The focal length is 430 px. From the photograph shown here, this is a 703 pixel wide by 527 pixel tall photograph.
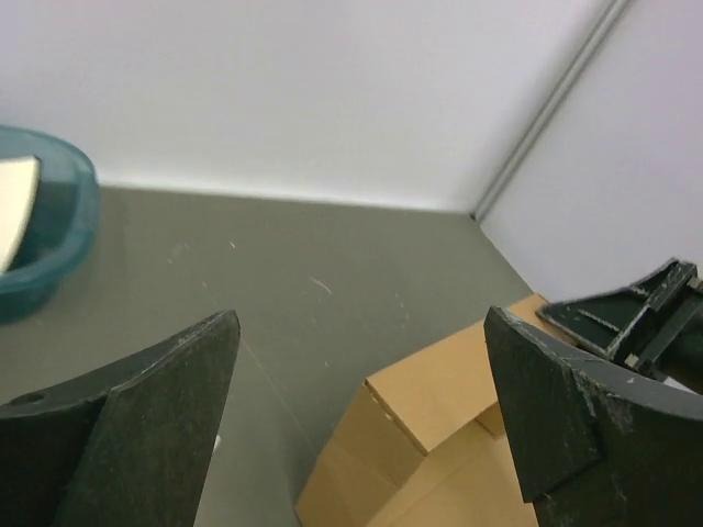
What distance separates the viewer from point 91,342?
0.424 metres

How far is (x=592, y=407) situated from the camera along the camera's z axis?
0.079 m

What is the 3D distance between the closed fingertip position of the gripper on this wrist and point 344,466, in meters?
0.208

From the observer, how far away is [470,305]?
698 millimetres

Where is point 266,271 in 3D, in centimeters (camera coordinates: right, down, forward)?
(-12.4, 1.0, 58.8)

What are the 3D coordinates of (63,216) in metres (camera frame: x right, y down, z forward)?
(-0.328, -0.053, 0.474)

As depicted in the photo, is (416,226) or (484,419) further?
(416,226)

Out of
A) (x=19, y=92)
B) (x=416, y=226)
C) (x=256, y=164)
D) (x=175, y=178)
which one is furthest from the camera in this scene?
(x=416, y=226)

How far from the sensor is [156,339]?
0.452m

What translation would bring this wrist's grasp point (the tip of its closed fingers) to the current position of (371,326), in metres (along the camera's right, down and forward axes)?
(0.019, 0.065, 0.432)

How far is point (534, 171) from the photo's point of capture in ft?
2.923

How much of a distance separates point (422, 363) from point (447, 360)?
2.5cm

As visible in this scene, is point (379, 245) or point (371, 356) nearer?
point (371, 356)

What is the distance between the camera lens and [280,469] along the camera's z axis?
0.398m

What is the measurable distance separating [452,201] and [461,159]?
0.112m

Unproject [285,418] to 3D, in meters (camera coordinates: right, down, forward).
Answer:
(-0.074, 0.158, 0.437)

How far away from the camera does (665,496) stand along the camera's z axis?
0.207 feet

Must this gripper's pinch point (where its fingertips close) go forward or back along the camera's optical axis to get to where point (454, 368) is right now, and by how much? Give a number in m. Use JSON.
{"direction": "forward", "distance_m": 0.169}

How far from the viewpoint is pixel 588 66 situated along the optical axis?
783 mm

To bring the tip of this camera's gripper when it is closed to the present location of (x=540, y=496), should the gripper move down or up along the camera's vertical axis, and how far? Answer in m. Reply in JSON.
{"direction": "down", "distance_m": 0.037}

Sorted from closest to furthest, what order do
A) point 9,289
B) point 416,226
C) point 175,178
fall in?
point 9,289 < point 175,178 < point 416,226

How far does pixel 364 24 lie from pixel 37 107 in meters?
0.441

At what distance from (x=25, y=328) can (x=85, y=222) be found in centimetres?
11.6

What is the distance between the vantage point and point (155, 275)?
0.514m

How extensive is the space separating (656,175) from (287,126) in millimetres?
604

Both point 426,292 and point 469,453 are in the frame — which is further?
point 426,292

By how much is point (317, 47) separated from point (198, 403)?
0.606m
